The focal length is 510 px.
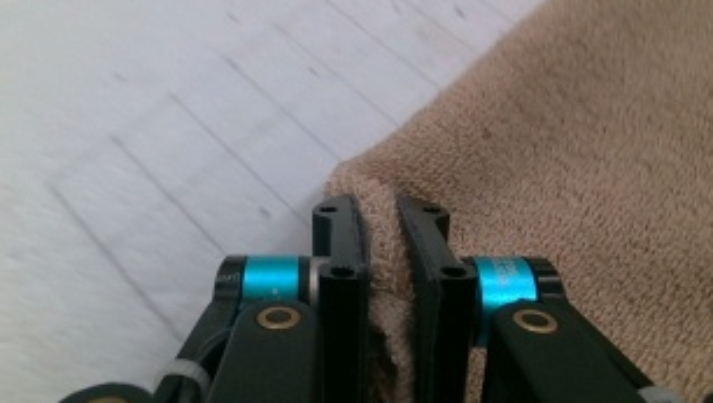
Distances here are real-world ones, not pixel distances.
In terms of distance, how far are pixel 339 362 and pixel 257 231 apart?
52 mm

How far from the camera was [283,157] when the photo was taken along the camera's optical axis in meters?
0.134

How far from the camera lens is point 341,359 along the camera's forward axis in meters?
0.079

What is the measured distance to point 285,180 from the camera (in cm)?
13.1

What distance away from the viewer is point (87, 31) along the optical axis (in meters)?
0.145

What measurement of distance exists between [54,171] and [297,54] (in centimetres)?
7.4

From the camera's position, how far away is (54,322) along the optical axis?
10.6cm

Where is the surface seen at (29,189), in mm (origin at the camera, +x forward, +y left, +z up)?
(120, 81, 3)

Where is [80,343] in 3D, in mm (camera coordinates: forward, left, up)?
(105, 60, -31)

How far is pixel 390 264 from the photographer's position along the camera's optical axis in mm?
98

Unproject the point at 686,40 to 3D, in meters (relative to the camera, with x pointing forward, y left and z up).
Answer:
(0.180, -0.112, 0.055)

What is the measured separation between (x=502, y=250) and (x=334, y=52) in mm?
79

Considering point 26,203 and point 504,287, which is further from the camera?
point 26,203

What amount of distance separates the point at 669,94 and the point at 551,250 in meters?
0.088

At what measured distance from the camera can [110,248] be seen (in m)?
0.116

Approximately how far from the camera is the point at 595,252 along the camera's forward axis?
116mm

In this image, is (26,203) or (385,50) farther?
(385,50)

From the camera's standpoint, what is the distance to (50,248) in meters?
0.114

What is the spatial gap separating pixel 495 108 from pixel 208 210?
0.082 metres

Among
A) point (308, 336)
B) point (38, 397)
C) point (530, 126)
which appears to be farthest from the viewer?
point (530, 126)

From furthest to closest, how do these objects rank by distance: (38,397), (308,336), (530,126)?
1. (530,126)
2. (38,397)
3. (308,336)

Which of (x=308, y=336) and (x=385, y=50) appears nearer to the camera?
(x=308, y=336)

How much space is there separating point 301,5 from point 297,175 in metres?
0.062
